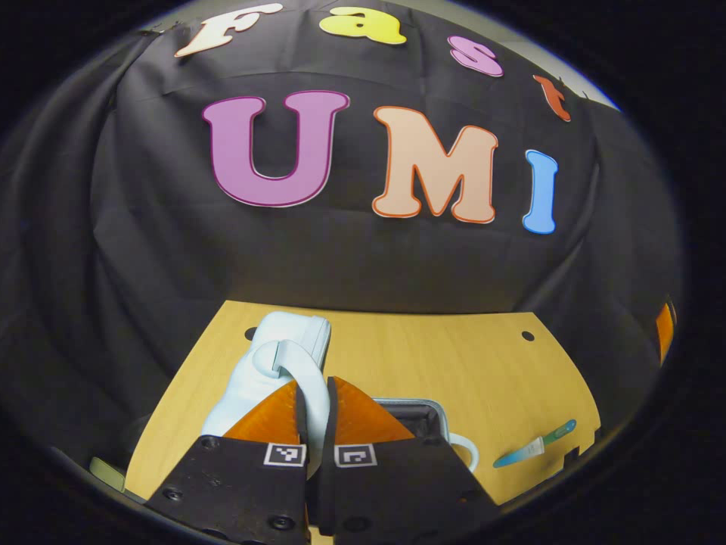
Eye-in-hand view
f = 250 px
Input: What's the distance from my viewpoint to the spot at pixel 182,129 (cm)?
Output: Approximately 33.8 centimetres.
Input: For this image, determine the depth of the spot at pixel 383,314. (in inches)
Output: Looks like 27.2 inches.
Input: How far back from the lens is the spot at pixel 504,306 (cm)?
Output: 75.6 centimetres, roughly.
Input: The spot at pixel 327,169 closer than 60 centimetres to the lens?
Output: yep
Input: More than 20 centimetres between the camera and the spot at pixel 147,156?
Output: yep
